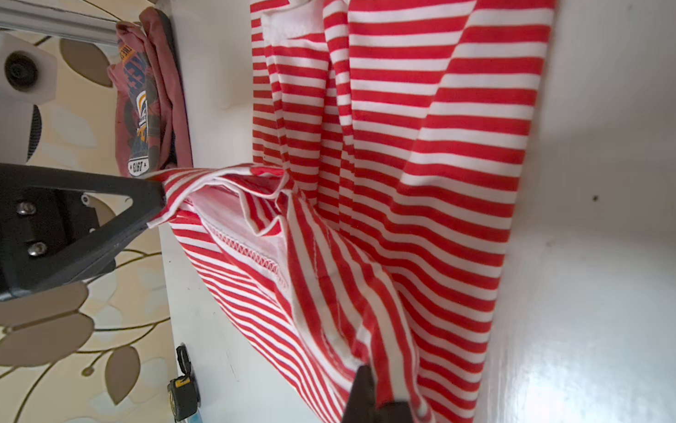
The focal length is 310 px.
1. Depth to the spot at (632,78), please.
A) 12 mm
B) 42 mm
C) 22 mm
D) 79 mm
D
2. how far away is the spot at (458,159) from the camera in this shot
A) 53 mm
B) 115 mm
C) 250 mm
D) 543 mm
B
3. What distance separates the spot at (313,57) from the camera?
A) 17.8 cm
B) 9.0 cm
A
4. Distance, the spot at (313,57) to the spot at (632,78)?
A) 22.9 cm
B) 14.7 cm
B
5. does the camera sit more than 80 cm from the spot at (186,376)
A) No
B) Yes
A
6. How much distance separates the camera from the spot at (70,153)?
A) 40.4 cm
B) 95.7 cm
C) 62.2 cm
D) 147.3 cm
C
